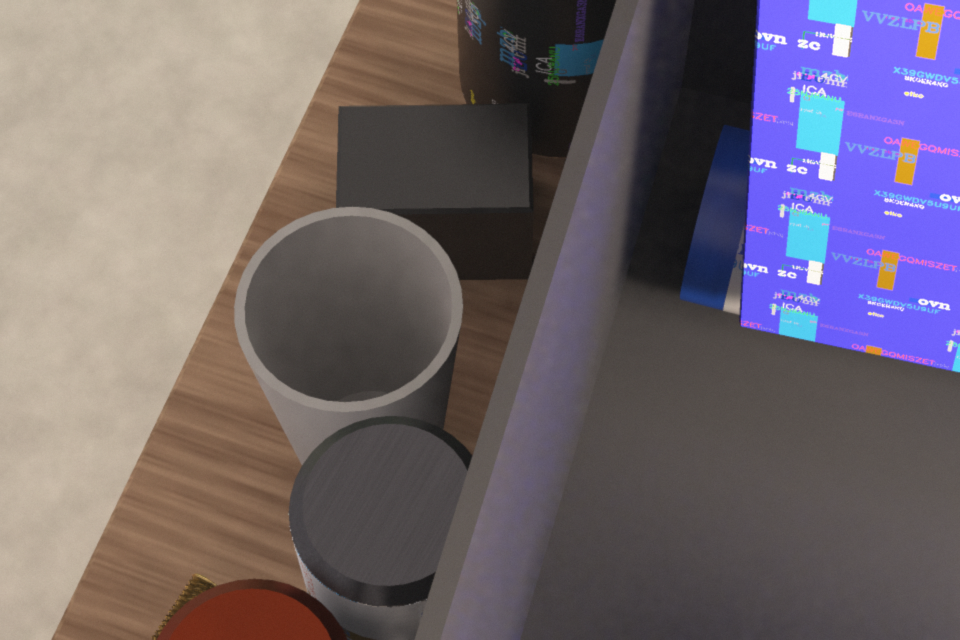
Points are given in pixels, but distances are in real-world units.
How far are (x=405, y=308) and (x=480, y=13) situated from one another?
106mm

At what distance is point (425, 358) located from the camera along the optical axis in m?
0.628

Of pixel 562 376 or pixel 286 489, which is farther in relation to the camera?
pixel 286 489

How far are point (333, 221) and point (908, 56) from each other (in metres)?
0.183

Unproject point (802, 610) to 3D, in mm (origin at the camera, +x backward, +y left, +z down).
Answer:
(-634, -104, 94)

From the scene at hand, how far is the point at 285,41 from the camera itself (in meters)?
1.687

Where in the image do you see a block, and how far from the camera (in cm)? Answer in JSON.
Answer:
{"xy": [446, 178], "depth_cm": 65.0}

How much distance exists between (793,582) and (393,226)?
181mm

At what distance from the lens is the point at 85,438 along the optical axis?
1528 millimetres

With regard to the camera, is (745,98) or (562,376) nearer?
(562,376)

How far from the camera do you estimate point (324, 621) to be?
499 mm

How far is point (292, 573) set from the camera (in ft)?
2.114

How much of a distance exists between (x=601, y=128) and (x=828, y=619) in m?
0.233

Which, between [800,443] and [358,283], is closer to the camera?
[358,283]

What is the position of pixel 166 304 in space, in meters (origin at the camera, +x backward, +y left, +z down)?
(-1.578, 0.252, -0.012)

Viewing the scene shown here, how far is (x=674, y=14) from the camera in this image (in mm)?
600

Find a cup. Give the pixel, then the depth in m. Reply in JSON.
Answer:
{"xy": [350, 322], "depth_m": 0.629}

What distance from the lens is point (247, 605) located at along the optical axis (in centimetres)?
50.0

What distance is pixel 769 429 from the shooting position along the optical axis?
66.2cm
